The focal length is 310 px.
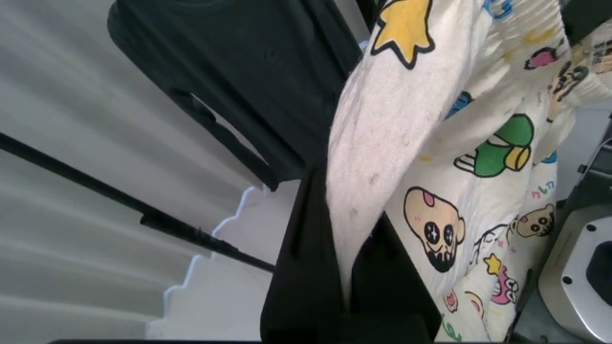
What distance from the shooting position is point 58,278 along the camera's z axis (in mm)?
1158

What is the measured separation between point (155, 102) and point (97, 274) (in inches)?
29.63

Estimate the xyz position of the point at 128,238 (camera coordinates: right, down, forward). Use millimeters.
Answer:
(-734, 269, 1287)

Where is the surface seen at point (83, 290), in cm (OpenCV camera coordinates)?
(-88.0, 46.7, 122.3)

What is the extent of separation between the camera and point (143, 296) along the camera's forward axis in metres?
1.427

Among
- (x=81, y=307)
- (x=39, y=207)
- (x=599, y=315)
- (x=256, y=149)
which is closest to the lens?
(x=599, y=315)

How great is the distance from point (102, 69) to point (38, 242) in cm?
65.0

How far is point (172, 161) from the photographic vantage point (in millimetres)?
1300

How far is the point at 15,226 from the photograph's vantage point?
1018 millimetres

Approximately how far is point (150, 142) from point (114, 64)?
31.1 centimetres

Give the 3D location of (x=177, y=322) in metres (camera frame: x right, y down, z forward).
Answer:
(-0.589, 0.692, 1.431)

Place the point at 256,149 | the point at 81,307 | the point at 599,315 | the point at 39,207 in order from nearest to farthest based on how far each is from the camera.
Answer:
the point at 599,315 → the point at 256,149 → the point at 39,207 → the point at 81,307

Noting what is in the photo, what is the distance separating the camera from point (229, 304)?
1335 millimetres

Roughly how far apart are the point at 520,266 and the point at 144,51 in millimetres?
715

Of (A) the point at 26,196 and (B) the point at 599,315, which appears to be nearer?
(B) the point at 599,315

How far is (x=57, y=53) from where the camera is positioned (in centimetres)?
93.1

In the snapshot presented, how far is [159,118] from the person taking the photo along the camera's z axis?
119.4 cm

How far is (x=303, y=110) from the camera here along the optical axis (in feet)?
2.388

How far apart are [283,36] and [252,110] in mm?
223

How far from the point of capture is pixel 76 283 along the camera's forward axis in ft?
3.949

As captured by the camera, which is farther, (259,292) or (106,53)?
(259,292)

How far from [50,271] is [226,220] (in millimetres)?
721

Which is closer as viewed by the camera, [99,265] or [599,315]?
[599,315]
